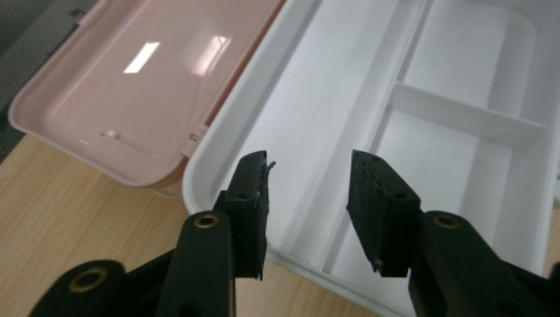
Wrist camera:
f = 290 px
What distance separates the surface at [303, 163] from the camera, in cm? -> Close to 17 cm.
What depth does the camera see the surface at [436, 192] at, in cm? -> I'd estimate 16 cm.
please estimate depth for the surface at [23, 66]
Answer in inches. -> 46 in, roughly.
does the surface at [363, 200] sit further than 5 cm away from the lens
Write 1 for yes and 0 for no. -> 1
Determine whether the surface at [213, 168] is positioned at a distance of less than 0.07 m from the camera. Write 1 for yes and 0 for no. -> 0
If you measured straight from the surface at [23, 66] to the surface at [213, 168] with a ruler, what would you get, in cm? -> ~147 cm
